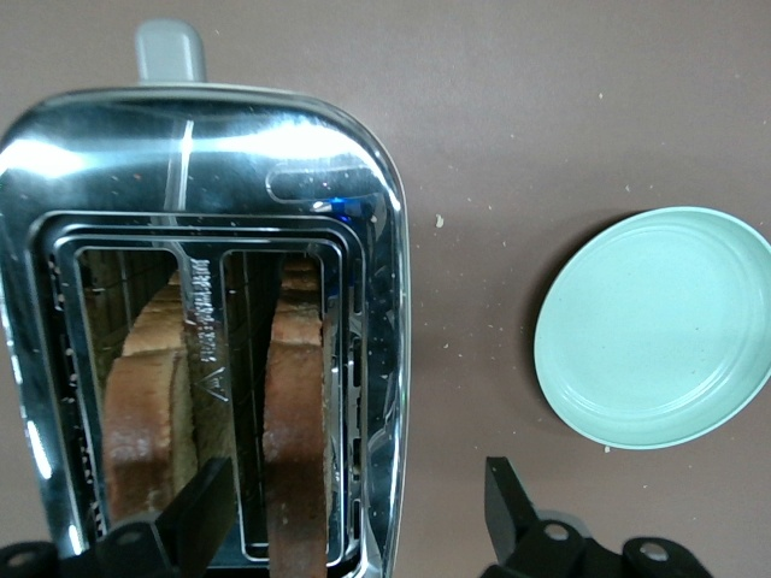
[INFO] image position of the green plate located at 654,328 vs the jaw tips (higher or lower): higher
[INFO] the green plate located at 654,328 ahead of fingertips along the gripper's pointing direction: 21.0 cm
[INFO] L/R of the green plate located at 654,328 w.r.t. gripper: right
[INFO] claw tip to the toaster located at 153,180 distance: 12.2 cm
